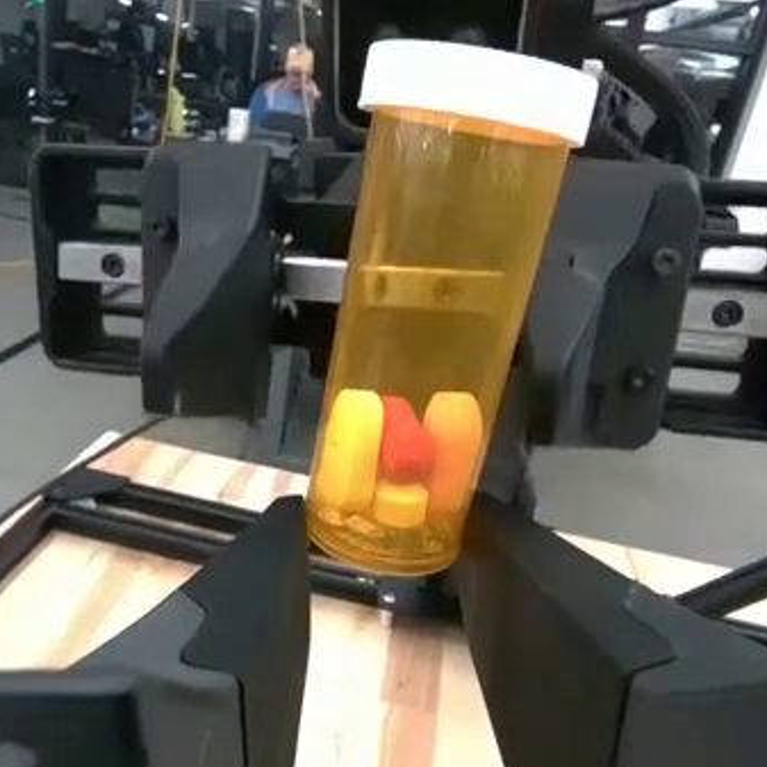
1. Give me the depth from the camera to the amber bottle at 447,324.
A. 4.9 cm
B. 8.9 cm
B
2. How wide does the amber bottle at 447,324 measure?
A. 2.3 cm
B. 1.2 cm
A
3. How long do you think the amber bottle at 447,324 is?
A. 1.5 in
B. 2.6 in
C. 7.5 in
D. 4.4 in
B
